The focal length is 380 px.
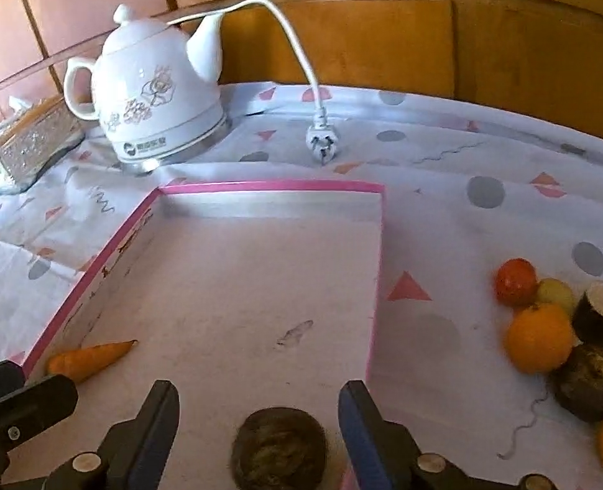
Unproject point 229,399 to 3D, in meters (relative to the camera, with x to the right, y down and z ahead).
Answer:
(-0.035, 0.078, 0.179)

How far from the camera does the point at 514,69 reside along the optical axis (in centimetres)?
34.1

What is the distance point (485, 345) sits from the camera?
7.49 inches

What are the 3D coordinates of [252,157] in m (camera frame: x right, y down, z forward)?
(-0.048, -0.090, 0.381)

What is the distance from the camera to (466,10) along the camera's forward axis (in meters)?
0.326

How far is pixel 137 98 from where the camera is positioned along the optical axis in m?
0.355

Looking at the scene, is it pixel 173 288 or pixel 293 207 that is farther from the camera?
pixel 293 207

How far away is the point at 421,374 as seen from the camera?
183 millimetres

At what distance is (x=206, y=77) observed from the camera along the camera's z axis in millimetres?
387

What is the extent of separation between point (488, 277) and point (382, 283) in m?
0.072

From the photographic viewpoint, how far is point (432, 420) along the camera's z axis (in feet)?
0.532

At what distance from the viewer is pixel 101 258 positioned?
0.798 feet

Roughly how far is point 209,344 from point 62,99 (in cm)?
54.8

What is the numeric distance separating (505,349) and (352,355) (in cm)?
8.9

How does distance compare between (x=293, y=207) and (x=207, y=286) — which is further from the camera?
(x=293, y=207)

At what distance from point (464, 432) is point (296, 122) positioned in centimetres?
36.8

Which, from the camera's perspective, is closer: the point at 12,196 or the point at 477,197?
the point at 477,197

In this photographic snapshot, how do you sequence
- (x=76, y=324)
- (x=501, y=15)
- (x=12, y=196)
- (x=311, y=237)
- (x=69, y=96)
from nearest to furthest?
(x=76, y=324) < (x=311, y=237) < (x=501, y=15) < (x=69, y=96) < (x=12, y=196)

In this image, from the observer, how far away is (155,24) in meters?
0.355

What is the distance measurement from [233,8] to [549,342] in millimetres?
483

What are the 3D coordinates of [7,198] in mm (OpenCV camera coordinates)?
(-453, -87, 466)

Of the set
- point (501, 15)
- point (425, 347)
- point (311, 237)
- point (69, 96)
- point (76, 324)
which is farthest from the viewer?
point (69, 96)

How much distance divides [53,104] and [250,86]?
33.4cm
